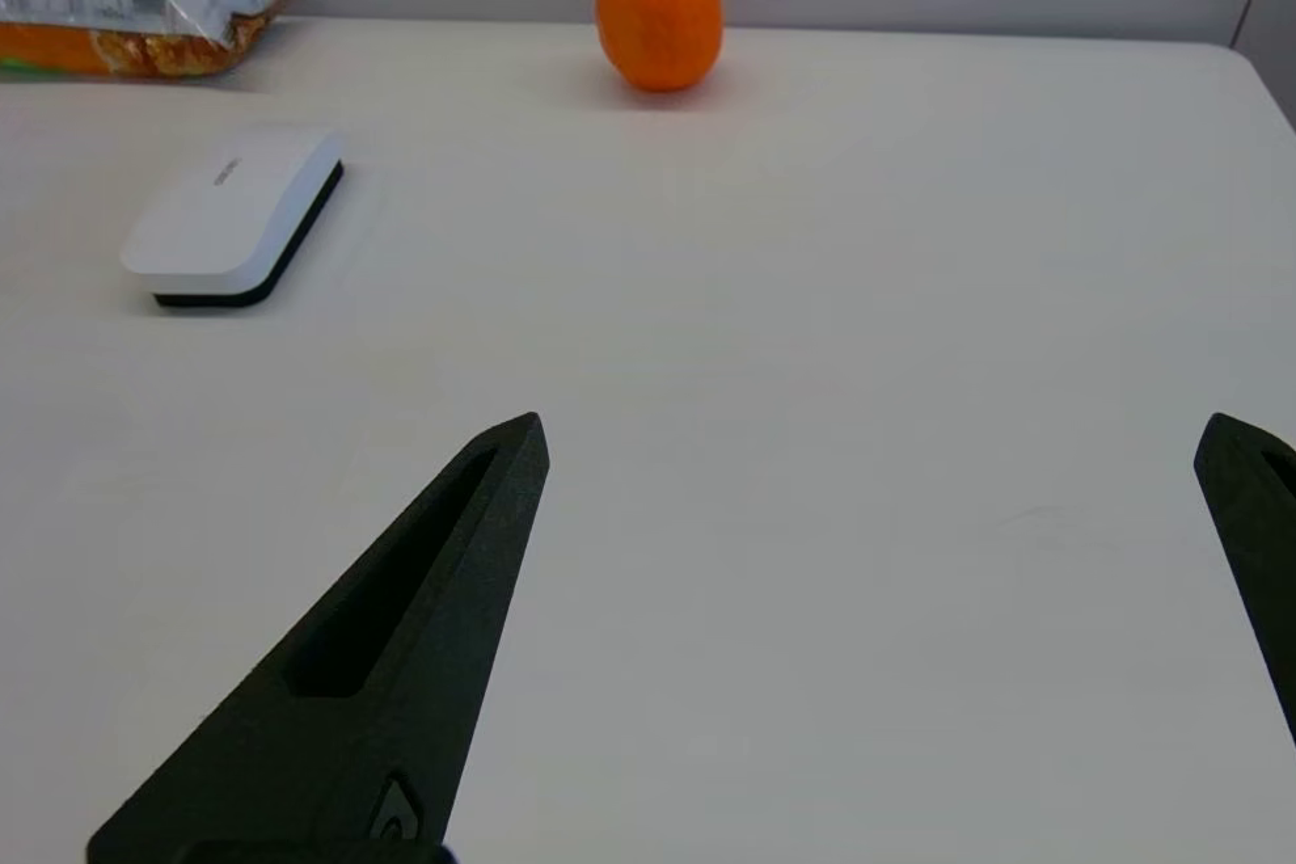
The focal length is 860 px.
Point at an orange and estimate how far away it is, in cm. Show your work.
Location: (659, 41)
Edges: (602, 47), (721, 47)
Span in the image = 721 - 602 = 119 px
Physical span ~ 7.6 cm
Distance from the camera = focal length * physical span / span in the image = 860 * 7.6 / 119 = 54.9 cm
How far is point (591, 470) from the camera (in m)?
0.34
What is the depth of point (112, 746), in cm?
26.6
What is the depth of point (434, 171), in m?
0.50
